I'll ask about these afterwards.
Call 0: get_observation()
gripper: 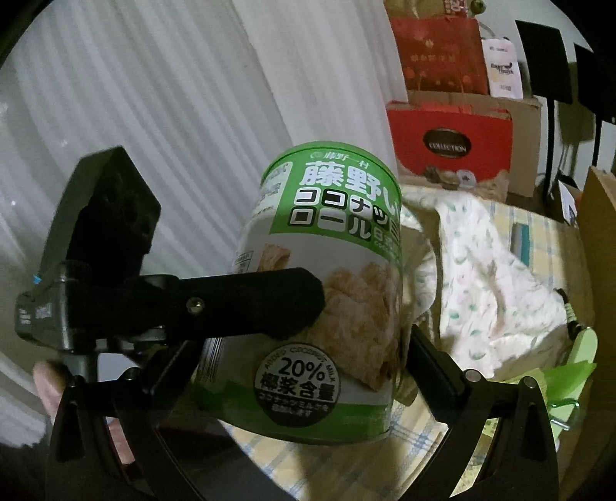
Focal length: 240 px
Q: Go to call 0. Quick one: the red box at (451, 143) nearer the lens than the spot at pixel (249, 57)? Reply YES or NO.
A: NO
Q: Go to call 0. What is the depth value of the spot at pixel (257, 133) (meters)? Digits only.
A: 0.332
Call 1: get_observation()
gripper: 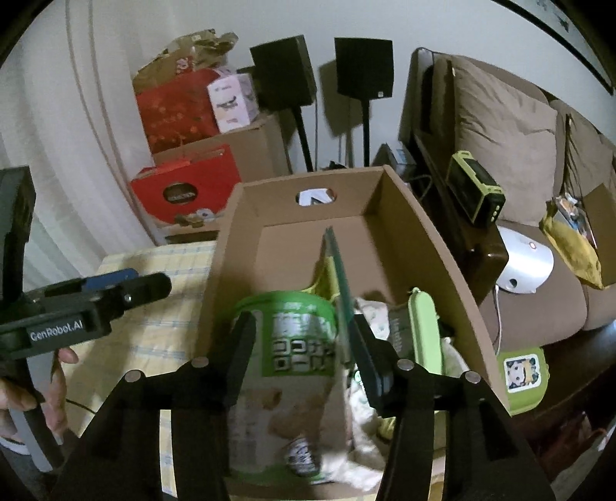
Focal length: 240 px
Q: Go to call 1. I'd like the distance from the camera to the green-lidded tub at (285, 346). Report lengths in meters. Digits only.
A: 0.155
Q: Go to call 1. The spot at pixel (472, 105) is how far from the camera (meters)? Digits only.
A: 0.470
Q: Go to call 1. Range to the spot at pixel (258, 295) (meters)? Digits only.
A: 0.186
